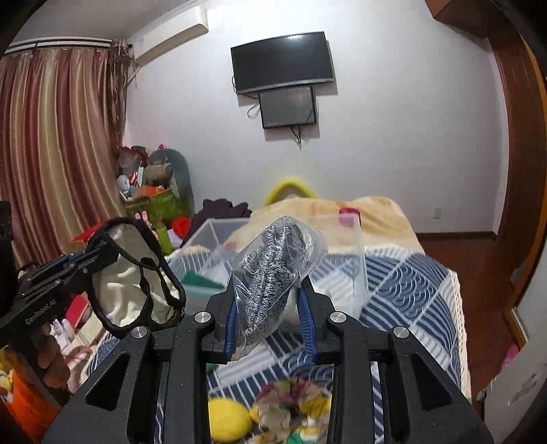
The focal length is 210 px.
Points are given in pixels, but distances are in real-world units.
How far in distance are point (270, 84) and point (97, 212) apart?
69.26 inches

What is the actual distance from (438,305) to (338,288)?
147mm

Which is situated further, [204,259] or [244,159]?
[244,159]

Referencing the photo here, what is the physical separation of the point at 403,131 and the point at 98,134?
8.208 feet

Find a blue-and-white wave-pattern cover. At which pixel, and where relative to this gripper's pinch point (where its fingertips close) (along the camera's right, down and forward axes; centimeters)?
(403, 290), offset (17.6, 4.6, 9.6)

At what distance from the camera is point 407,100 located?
1.099m

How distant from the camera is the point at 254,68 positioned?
1.244 m

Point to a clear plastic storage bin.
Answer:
[342, 270]

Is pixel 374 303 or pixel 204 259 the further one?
pixel 204 259

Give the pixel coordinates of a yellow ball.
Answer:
[229, 420]

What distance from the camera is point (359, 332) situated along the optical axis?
0.212 ft

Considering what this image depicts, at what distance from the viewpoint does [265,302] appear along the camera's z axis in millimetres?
99

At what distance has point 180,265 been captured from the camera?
291 millimetres

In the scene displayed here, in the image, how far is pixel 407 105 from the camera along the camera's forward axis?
1.115 meters

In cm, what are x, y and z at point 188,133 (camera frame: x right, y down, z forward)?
(-70.4, -82.9, 165.1)

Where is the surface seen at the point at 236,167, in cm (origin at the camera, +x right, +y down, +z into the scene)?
(-26.1, -49.0, 168.9)

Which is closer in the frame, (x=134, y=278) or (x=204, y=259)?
(x=134, y=278)

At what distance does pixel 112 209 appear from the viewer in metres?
1.467

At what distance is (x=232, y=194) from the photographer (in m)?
1.800

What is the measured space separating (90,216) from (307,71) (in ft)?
6.825
